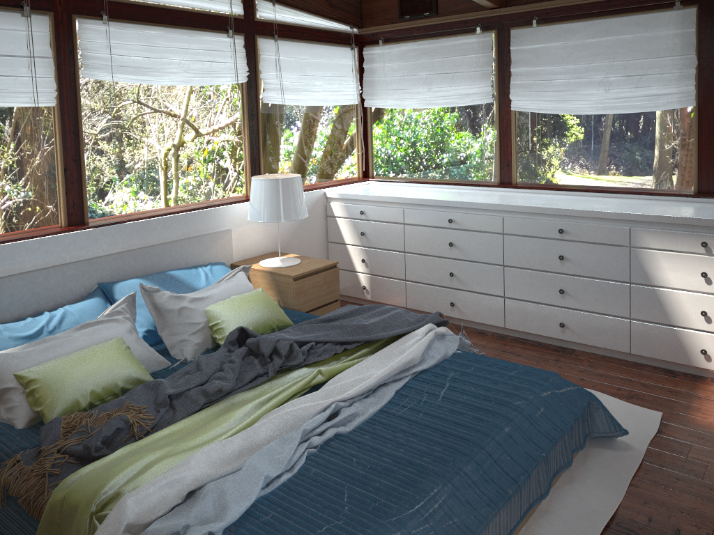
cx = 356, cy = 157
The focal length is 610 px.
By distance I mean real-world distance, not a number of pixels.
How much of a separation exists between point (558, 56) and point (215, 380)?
315cm

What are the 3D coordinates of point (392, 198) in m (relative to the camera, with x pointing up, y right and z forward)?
(-0.30, 0.27, 4.49)

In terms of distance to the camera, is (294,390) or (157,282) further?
(157,282)

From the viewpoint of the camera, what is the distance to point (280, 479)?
6.46 feet

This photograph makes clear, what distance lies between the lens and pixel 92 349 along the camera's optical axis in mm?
2668

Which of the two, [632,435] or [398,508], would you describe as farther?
[632,435]

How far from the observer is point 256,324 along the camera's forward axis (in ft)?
10.5

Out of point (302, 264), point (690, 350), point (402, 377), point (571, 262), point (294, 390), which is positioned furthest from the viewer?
point (302, 264)

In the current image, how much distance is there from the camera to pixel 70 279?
10.7ft

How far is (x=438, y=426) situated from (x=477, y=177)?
277 cm

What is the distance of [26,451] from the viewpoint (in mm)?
2182

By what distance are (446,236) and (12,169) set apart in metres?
2.69

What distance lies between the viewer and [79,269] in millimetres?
3297

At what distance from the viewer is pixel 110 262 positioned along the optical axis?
11.3 ft

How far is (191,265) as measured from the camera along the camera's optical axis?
152 inches

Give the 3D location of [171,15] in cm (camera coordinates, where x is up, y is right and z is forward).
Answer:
(91, -120, 392)

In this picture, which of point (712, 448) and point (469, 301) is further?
point (469, 301)

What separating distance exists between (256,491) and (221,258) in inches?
91.1

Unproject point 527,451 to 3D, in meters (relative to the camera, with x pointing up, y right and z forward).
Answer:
(-1.08, 0.63, 2.24)

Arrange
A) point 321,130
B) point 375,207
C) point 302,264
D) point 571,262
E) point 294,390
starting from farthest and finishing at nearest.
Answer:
point 321,130 > point 375,207 > point 302,264 > point 571,262 > point 294,390

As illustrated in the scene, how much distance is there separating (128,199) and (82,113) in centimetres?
59

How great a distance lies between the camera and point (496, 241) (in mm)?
4001

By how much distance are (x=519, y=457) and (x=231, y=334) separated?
133 centimetres
